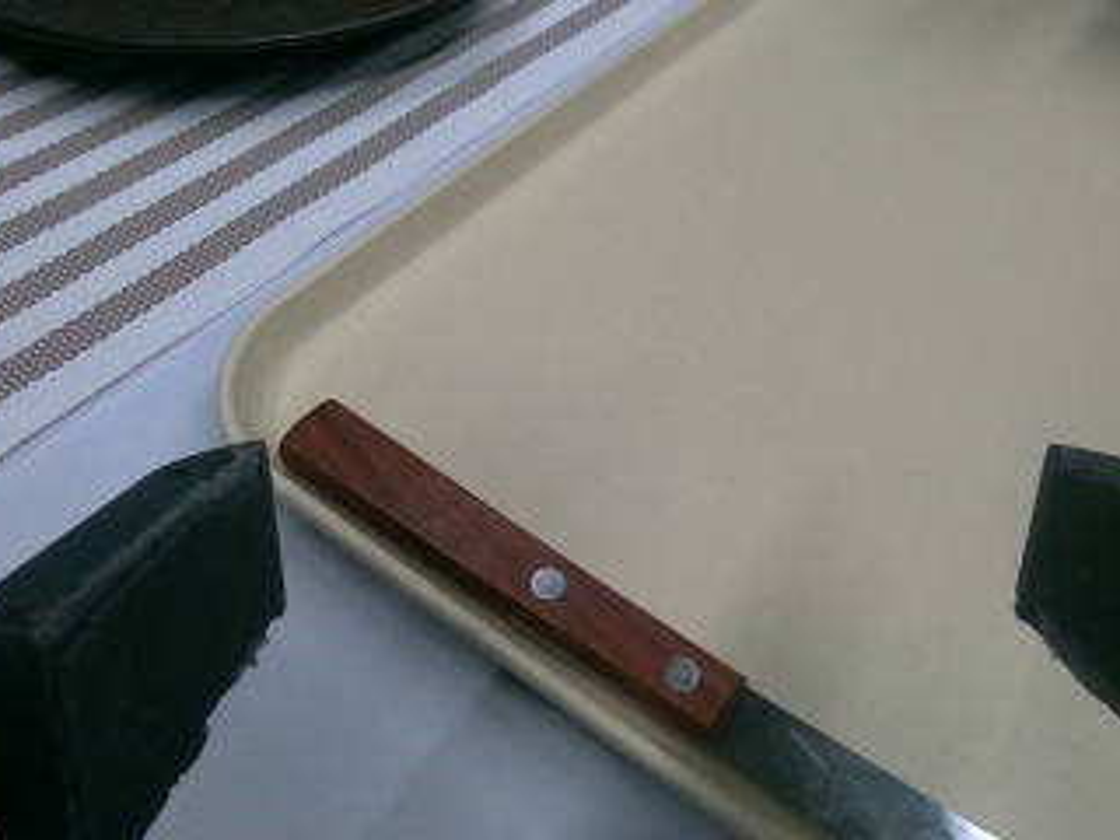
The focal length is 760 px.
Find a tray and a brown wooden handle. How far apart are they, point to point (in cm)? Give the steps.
Tray: at (897, 243), depth ≈ 21.6 cm
Brown wooden handle: at (365, 474), depth ≈ 14.6 cm
Difference across the image ≈ 14.5 cm
Depth difference = 21.6 - 14.6 = 7.0 cm
Distance = sqrt(difference across the image^2 + depth difference^2) = sqrt(14.5^2 + 7.0^2) = 16.1 cm
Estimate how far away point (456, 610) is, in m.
0.13
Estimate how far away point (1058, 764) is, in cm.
13.1
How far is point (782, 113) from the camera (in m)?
0.25
